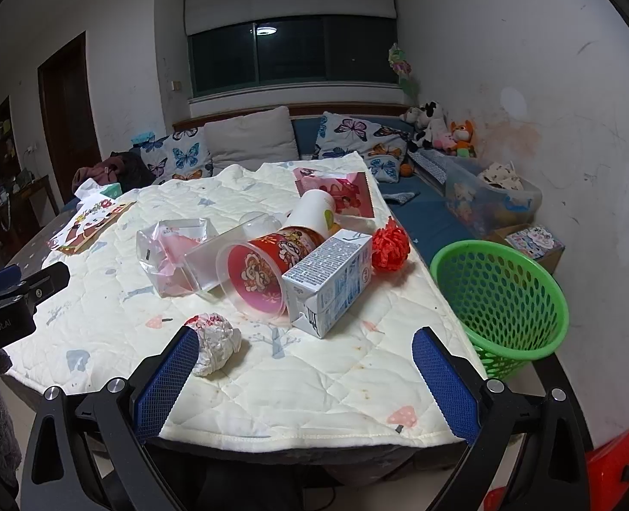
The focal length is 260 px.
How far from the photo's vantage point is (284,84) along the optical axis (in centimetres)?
209.5

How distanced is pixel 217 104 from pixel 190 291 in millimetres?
2454

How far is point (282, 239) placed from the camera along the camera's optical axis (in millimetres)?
281

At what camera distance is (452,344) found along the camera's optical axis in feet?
0.770

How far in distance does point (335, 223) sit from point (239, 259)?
0.511 ft

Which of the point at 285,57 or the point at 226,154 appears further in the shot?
the point at 285,57

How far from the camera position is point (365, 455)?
0.568 feet

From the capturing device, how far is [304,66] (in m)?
2.065

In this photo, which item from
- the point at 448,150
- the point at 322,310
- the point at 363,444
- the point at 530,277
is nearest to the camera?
the point at 363,444

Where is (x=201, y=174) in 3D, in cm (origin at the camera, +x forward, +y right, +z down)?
(163.3, -76.8, -55.7)

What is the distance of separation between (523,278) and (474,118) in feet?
4.010

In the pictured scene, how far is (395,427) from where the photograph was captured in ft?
0.575

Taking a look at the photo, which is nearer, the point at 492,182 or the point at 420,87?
the point at 492,182

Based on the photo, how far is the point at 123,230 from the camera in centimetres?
48.8

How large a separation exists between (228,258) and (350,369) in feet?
0.558

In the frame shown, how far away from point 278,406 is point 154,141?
2.033 meters

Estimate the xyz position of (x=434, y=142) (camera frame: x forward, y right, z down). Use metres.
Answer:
(1.414, 0.746, -0.693)

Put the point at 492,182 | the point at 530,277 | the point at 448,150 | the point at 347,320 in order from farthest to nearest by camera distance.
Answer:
the point at 448,150 → the point at 492,182 → the point at 530,277 → the point at 347,320

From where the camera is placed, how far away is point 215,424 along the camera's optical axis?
177 mm

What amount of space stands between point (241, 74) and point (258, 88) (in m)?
0.280

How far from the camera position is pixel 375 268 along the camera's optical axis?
1.013 feet

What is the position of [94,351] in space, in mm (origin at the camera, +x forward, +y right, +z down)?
(225, -270, 119)

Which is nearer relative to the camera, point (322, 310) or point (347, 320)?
point (322, 310)
